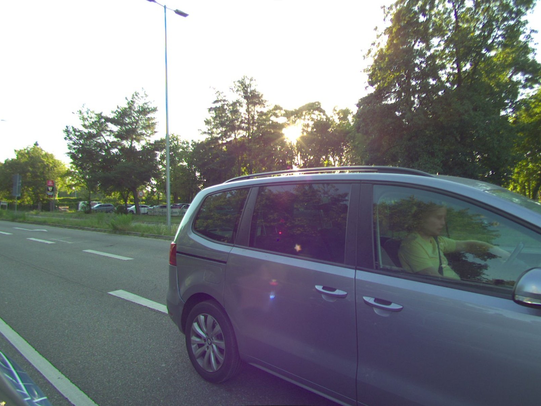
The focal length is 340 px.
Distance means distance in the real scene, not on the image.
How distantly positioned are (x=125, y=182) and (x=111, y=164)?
17.3 ft

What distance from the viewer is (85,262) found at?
28.7 feet

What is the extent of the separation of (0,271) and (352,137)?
1542 inches

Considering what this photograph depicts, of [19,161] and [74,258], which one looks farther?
[19,161]

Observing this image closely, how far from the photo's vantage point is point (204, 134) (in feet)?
188

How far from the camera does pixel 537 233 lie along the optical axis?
4.79 ft

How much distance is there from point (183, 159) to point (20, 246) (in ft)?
167

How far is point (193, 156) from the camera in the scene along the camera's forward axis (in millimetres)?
60159

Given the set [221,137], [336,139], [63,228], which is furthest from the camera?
[221,137]

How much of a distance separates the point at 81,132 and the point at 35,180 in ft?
125

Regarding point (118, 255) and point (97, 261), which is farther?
point (118, 255)

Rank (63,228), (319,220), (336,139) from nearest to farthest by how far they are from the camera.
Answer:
(319,220)
(63,228)
(336,139)

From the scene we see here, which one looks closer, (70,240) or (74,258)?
(74,258)

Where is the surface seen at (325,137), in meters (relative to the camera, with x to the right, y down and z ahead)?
(7.32, -8.39, 44.48)

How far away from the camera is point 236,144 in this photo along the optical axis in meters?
56.6

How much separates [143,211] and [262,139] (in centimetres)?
2075

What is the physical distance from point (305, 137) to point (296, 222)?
48266mm

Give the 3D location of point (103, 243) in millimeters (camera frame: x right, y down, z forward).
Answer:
(-6312, 1498, 12954)

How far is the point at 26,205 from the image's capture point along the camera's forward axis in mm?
74123

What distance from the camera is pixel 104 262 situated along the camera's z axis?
29.0ft

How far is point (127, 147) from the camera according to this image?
1580 inches

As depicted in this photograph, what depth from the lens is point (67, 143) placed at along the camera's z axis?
37791 millimetres

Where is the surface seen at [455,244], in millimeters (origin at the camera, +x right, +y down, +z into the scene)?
(1637, 356, 2931)
